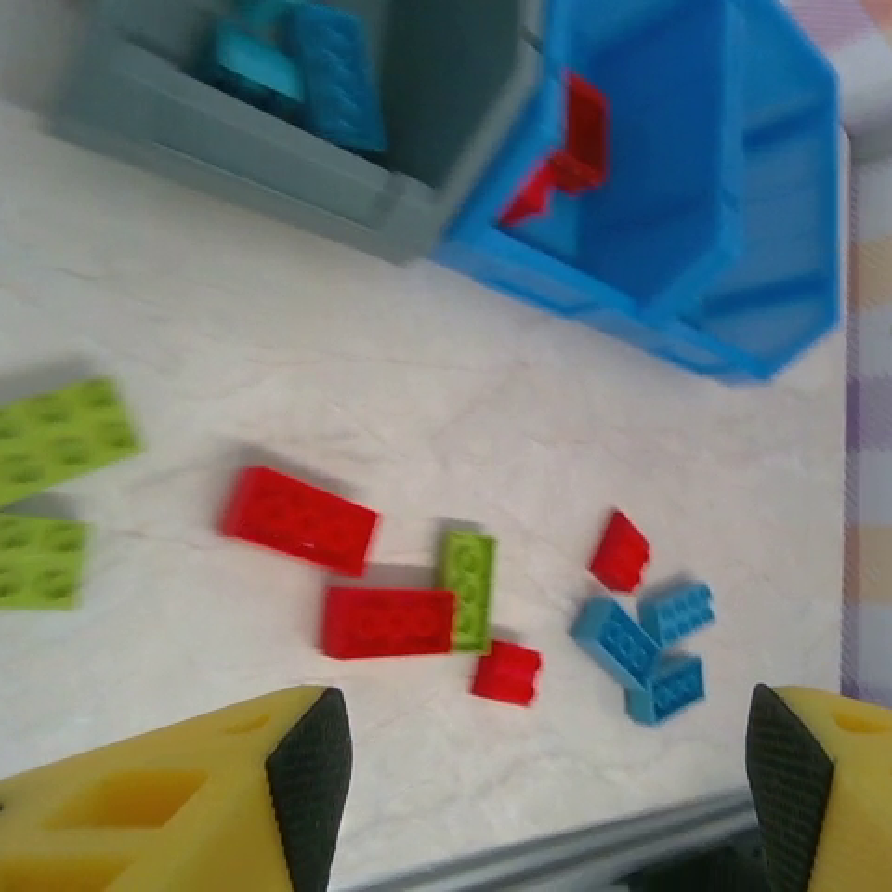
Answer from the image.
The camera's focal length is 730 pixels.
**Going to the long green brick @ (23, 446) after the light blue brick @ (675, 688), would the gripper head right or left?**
Left.

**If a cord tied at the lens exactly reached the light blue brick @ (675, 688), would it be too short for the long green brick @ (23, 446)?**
No.

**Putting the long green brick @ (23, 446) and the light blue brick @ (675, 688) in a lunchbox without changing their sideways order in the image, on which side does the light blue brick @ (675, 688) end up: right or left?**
Right.

